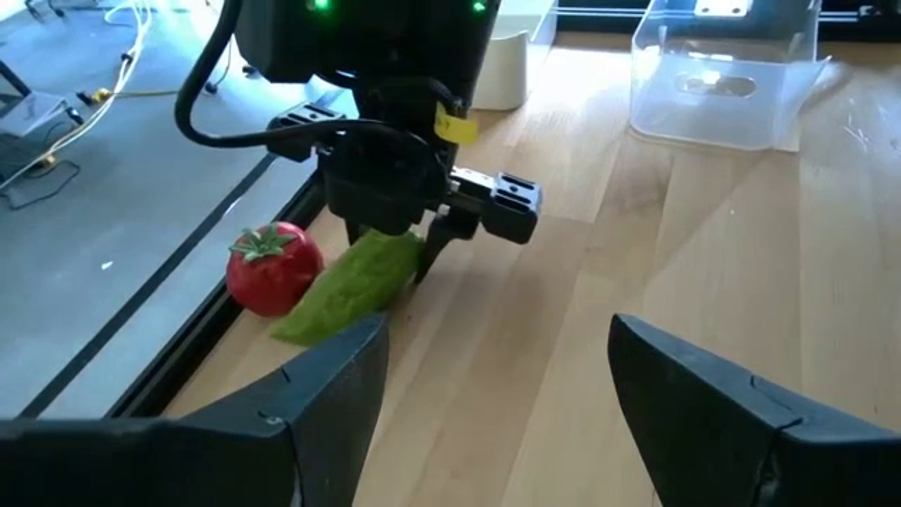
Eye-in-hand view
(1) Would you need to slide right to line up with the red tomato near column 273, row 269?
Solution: no
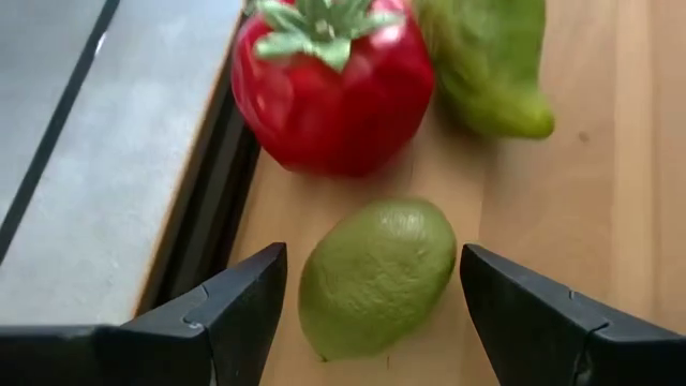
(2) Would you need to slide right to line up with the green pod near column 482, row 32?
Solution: yes
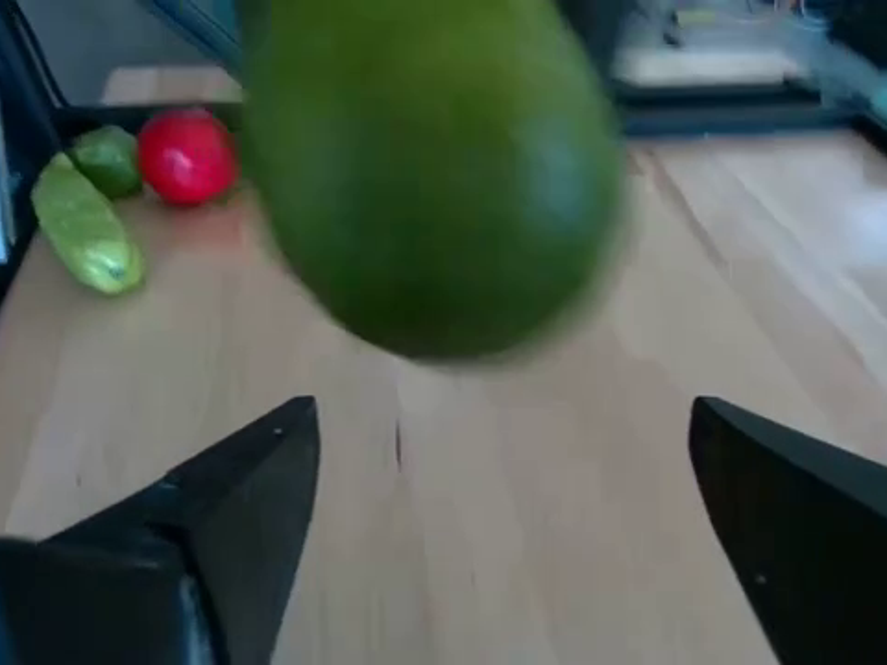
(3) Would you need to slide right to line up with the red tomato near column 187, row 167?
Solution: no
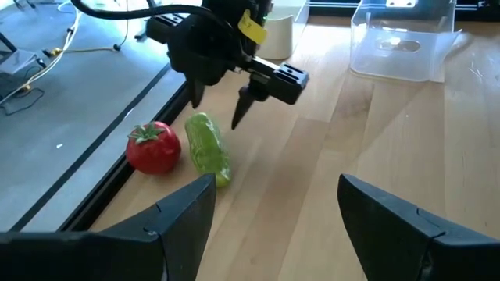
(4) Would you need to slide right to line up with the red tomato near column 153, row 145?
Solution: no
